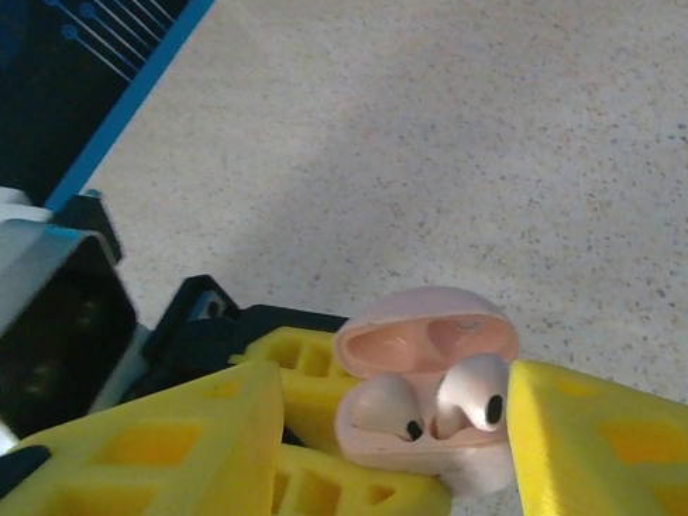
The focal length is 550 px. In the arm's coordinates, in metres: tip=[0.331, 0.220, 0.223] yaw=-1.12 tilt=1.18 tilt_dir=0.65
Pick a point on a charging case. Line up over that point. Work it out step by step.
Charging case: at (413, 333)
Going straight down, the gripper lands at: (477, 442)
Offset right in the image ≈ -0.011 m
Offset up in the image ≈ 0.025 m
Image right, in the arm's axes = (cos(yaw), sin(yaw)) = (cos(-1.12), sin(-1.12)) = (0.436, -0.900)
Image up, in the arm's axes = (-sin(yaw), cos(yaw)) = (0.900, 0.436)
Move = offset right × image right + offset up × image up = -0.011 × (0.436, -0.900) + 0.025 × (0.900, 0.436) = (0.018, 0.021) m
New position = tip + move = (0.331, 0.220) + (0.018, 0.021) = (0.349, 0.241) m
Distance to move = √(0.018² + 0.021²) = 0.028 m
Lined up before the move (within 0.02 m)? 0.028 ≥ 0.02, so no
